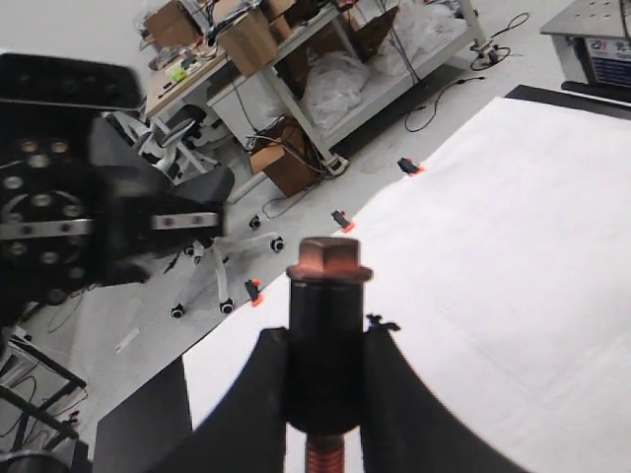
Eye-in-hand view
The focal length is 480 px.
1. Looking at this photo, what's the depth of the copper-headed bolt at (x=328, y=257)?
~0.11m.
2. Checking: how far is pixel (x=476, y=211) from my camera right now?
~0.57m.
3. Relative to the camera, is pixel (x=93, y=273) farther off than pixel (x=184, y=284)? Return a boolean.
False
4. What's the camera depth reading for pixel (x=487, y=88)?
~2.07m.
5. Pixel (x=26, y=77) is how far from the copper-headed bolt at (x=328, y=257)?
~0.12m.
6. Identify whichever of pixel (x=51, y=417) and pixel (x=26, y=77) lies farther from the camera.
Pixel (x=51, y=417).
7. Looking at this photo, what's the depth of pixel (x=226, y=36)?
~1.87m.
